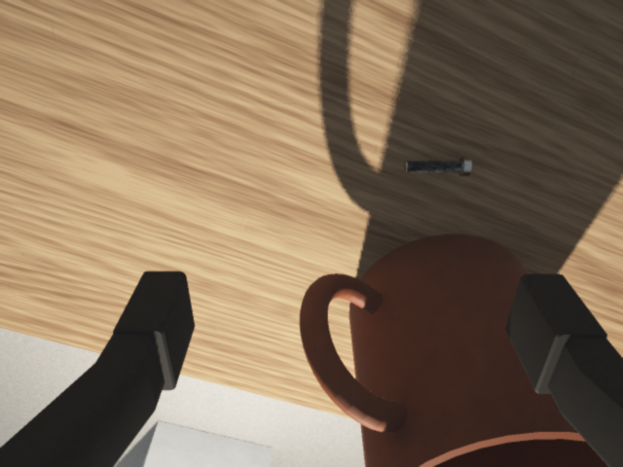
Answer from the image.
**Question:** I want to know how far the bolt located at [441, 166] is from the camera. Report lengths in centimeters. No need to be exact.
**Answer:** It's about 18 cm away.

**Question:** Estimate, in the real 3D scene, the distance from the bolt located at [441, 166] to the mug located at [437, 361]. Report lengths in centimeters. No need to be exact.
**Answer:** ~8 cm

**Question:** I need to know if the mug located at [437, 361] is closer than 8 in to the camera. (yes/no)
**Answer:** yes

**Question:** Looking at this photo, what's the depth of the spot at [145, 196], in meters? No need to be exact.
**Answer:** It's 0.20 m away.

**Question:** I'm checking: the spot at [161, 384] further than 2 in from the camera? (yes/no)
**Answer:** yes

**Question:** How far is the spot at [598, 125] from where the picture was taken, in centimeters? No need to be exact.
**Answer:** Close to 18 cm.

